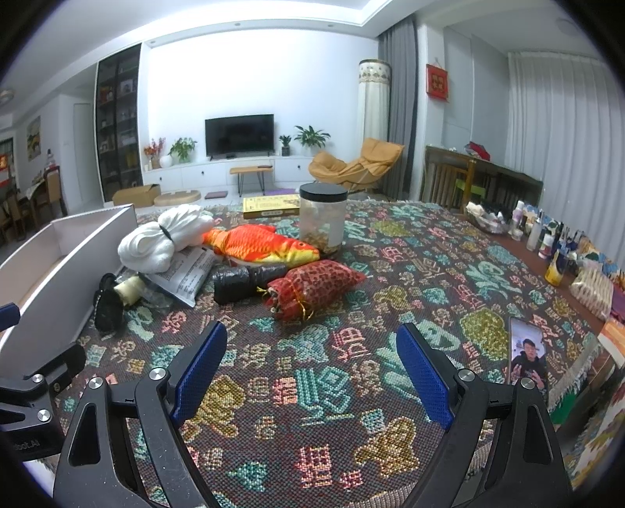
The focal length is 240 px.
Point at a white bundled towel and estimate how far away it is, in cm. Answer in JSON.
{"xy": [160, 240], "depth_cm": 29.2}
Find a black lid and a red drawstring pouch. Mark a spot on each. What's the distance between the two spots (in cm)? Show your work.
Black lid: at (324, 192), depth: about 38.9 cm
Red drawstring pouch: at (316, 287), depth: about 28.7 cm
Difference in the image plane: about 14.5 cm
Depth difference = 38.9 - 28.7 = 10.2 cm
Total distance = sqrt(difference in the image plane^2 + depth difference^2) = sqrt(14.5^2 + 10.2^2) = 17.7 cm
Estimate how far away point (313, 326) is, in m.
0.28
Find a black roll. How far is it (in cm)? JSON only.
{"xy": [242, 279], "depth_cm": 30.8}
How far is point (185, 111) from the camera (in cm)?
232.7
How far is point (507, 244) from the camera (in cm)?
70.8
